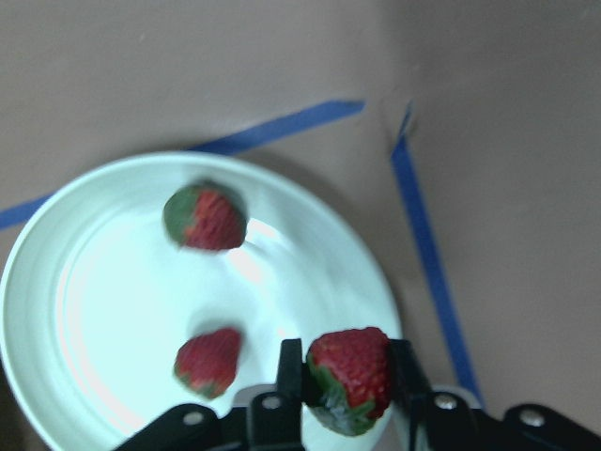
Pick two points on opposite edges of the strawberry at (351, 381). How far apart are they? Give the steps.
True span ≈ 2.2 cm
Opposite edges: (316, 384), (390, 379)
Span in the image = √((390 - 316)² + (384 - 379)²) = 74 px
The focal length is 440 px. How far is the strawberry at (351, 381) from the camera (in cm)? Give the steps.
Distance from the camera = focal length · true span / span in the image = 440 · 2.2 / 74 = 13.1 cm
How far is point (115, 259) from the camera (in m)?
0.23
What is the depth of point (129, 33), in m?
0.21
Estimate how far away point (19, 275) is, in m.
0.22
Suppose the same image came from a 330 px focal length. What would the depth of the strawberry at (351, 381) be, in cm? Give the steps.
Distance from the camera = focal length · true span / span in the image = 330 · 2.2 / 74 = 9.8 cm
